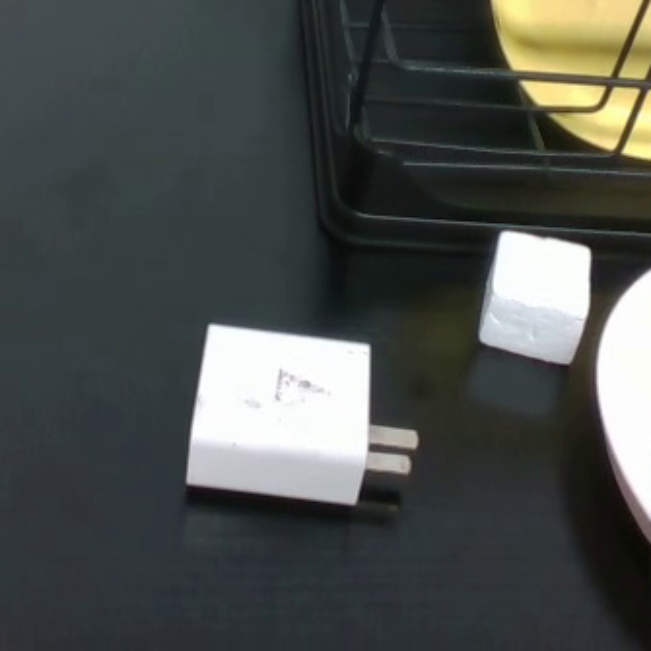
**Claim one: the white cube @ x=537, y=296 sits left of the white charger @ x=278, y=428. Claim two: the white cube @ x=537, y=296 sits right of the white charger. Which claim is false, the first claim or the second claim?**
The first claim.

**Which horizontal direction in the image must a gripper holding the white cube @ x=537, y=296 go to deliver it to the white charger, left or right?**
Left.

